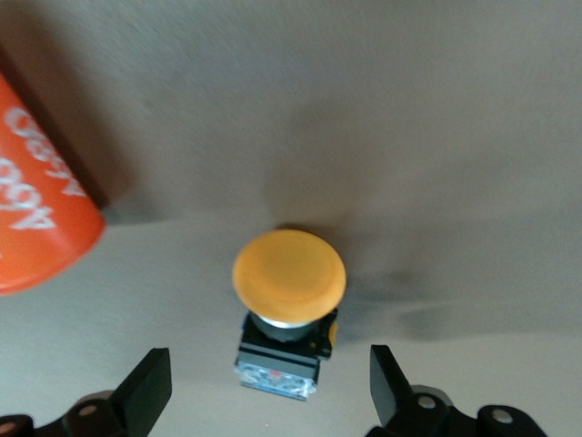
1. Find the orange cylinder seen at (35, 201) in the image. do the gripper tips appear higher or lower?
lower
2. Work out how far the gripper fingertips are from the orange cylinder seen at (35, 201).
11.3 cm
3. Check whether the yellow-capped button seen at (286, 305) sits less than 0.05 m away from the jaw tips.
no
